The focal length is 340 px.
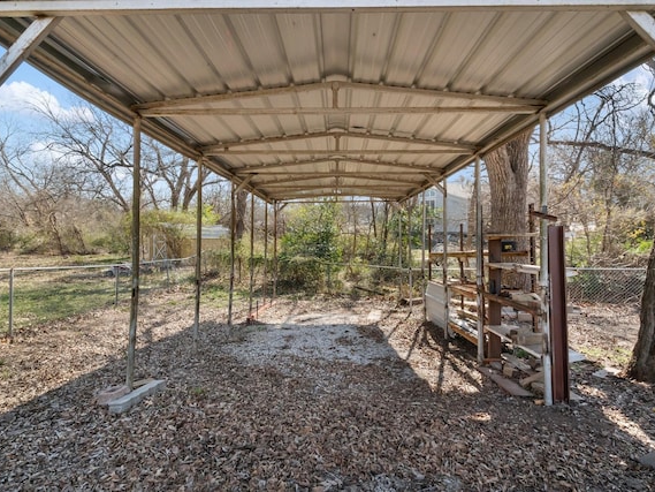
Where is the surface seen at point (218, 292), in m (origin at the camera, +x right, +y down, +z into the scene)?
(-3.27, 1.38, 10.13)

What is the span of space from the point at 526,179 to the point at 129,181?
1925 cm

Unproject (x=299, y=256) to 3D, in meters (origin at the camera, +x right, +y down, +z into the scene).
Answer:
(-0.87, 0.33, 10.74)

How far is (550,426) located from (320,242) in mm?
8776

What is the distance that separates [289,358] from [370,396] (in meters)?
1.50

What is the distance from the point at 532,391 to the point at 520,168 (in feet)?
14.2

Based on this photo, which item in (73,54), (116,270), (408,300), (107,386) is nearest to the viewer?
(73,54)

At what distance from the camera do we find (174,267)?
37.1 ft

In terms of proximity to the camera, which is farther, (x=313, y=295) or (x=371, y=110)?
(x=313, y=295)

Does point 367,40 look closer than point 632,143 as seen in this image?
Yes

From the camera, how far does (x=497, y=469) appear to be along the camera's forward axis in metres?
2.15

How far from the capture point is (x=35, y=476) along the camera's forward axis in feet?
6.80

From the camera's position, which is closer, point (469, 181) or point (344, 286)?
point (344, 286)

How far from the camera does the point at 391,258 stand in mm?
11676

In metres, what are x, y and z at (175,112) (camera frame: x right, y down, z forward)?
(-1.41, -1.24, 3.16)

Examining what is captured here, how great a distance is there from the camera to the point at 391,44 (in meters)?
2.44

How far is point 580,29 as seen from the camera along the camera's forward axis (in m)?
2.09

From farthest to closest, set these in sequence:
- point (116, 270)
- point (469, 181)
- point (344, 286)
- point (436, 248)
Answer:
1. point (436, 248)
2. point (469, 181)
3. point (344, 286)
4. point (116, 270)

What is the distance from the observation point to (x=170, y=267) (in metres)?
10.8

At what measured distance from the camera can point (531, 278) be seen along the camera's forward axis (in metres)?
6.11

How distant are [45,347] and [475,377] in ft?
18.5

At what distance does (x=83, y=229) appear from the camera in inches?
694

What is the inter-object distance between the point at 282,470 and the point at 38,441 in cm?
181
